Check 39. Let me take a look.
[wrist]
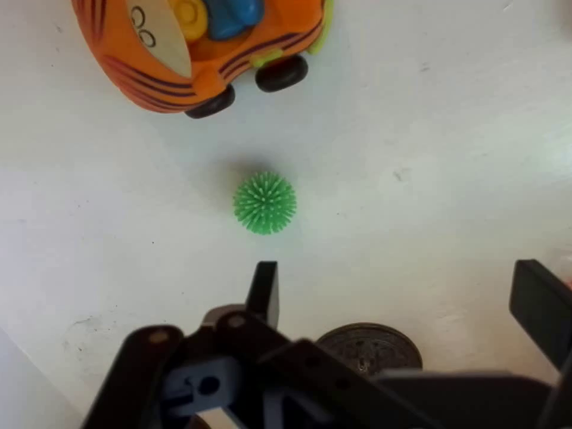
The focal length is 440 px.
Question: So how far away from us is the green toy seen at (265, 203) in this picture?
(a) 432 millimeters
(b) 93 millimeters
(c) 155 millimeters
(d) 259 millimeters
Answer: d

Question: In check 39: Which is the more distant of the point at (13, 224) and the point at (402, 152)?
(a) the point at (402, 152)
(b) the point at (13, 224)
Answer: b

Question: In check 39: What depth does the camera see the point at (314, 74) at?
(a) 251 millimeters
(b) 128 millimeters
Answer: a

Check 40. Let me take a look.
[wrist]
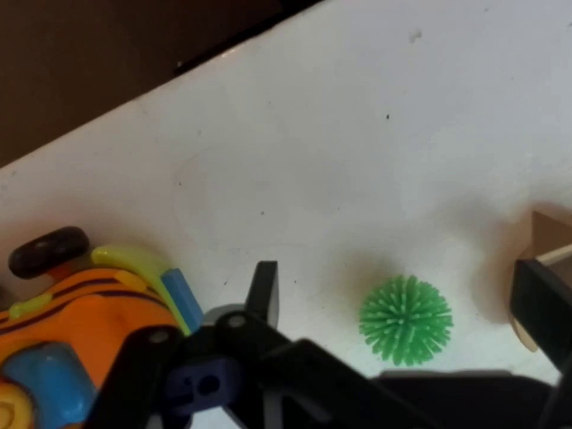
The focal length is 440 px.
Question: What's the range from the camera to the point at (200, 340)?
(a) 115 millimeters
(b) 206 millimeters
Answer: a

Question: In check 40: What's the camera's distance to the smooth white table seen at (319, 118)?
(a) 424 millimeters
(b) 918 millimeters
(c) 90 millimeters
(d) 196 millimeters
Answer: d

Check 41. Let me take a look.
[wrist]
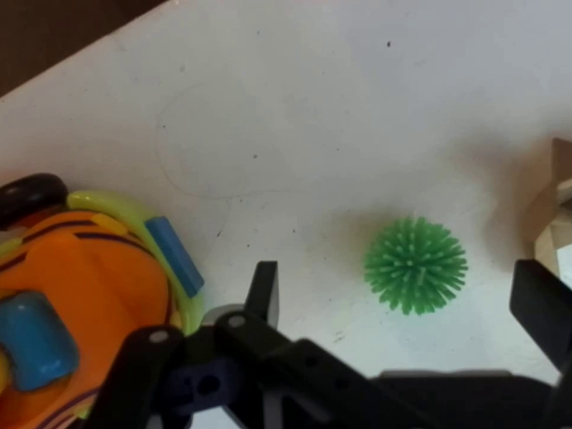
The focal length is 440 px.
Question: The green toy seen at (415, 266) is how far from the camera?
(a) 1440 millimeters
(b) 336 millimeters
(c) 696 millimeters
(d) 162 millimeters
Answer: d

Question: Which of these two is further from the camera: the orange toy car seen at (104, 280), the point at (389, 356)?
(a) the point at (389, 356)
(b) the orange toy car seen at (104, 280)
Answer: a

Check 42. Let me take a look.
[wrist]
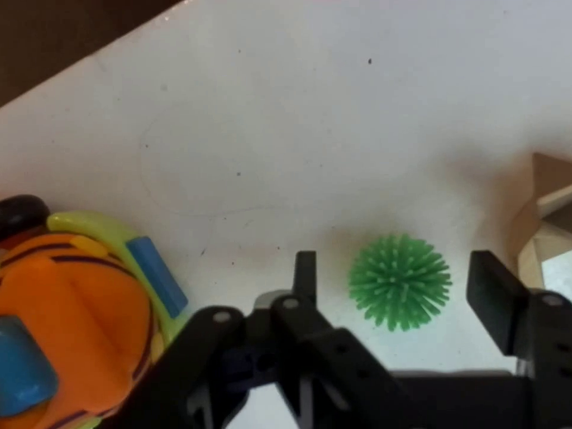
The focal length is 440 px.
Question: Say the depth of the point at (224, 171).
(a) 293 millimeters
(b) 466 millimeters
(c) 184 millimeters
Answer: c

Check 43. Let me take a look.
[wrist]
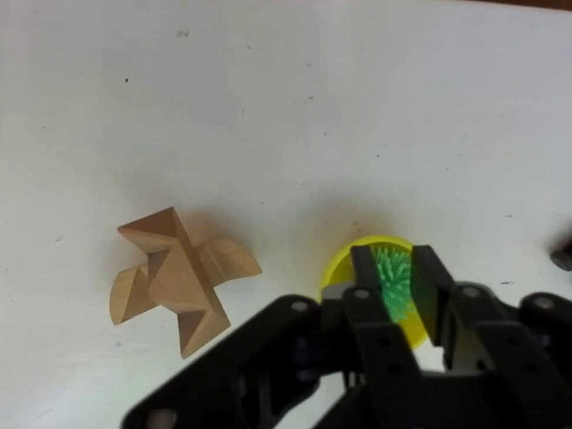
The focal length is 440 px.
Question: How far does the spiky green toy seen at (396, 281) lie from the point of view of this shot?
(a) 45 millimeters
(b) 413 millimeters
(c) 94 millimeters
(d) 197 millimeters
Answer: d

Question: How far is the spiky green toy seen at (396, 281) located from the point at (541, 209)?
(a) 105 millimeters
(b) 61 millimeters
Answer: a

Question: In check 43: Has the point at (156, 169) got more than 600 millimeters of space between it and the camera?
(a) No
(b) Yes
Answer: a

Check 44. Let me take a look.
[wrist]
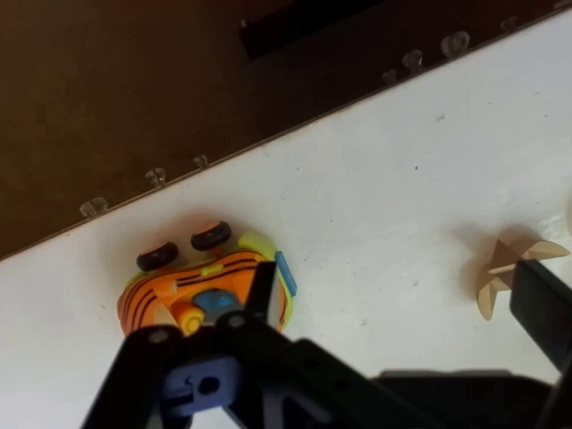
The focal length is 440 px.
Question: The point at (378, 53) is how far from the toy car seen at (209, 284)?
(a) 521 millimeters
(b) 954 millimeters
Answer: b

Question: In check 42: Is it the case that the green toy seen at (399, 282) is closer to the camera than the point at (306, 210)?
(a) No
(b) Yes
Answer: b

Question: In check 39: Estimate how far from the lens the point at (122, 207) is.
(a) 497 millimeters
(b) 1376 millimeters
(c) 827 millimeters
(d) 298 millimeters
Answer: d

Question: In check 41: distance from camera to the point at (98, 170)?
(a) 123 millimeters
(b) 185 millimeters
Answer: b

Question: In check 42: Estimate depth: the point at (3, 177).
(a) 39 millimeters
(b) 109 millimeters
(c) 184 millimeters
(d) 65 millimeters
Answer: c

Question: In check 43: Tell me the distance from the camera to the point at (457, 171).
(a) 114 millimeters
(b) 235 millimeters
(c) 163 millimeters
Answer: b

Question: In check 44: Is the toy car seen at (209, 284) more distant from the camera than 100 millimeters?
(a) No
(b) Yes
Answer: b

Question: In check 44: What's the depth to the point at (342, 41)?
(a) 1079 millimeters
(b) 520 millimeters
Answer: a

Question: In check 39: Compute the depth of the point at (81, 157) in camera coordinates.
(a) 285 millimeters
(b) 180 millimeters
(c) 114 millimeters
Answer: a

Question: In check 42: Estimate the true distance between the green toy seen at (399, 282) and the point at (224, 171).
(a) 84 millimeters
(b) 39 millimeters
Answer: a

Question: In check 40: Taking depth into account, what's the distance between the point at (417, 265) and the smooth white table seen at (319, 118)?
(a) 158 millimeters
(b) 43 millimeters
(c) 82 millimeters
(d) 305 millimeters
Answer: c

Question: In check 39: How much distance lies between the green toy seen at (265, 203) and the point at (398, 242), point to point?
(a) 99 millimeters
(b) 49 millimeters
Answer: a

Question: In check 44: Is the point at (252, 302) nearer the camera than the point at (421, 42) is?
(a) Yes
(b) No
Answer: a

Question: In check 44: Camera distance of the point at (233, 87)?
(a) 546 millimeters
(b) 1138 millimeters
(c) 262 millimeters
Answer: b

